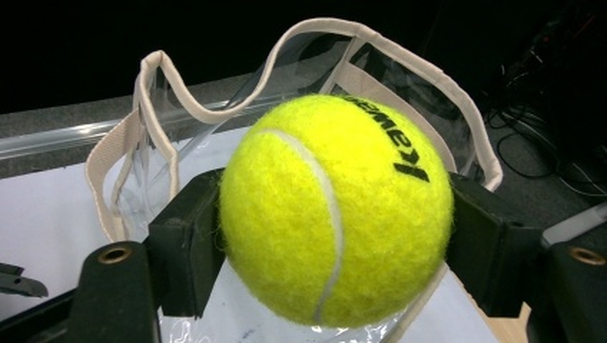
Euclidean distance the spot at pixel (x=205, y=206) to the yellow tennis ball at (x=337, y=210) - 3.4 centimeters.
camera-nearest of the spot at pixel (x=205, y=206) and the spot at pixel (x=549, y=193) - The spot at pixel (x=205, y=206).
the yellow tennis ball at (x=337, y=210) distance from lens - 6.6 centimeters.
